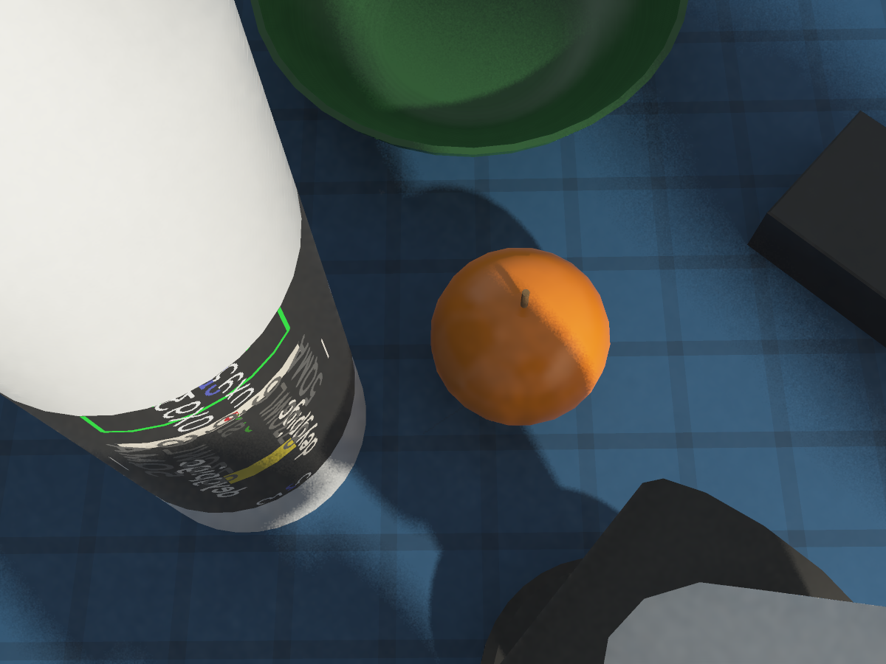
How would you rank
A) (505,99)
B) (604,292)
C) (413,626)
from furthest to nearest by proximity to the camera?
(505,99)
(604,292)
(413,626)

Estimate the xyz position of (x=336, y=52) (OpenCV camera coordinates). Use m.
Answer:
(-0.047, -0.123, 0.416)

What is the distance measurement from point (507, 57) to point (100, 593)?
0.28 metres

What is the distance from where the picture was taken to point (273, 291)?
0.21 meters

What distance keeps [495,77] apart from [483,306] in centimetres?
14.4

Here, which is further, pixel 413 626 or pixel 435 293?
pixel 435 293

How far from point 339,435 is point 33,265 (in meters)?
0.18

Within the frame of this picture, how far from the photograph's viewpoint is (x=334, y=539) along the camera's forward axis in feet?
1.15

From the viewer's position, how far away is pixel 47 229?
0.454ft

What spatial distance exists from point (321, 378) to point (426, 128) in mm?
165

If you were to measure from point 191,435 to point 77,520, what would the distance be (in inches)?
5.93

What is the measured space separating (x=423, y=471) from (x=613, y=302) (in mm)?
103

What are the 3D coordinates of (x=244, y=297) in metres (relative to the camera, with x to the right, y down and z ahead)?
(-0.041, -0.007, 0.197)

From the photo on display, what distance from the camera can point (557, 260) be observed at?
0.34 metres

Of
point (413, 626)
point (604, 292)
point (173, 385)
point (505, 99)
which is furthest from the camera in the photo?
point (505, 99)

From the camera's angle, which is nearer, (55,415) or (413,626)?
(55,415)

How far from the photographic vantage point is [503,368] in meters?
0.32

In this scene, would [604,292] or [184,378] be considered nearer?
[184,378]

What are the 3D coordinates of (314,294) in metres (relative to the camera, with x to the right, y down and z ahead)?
(-0.033, -0.010, 0.244)

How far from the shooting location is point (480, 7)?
43.3cm

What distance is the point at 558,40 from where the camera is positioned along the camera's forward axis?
1.396 feet

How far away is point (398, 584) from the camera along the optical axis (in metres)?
0.34

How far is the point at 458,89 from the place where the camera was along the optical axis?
1.370ft
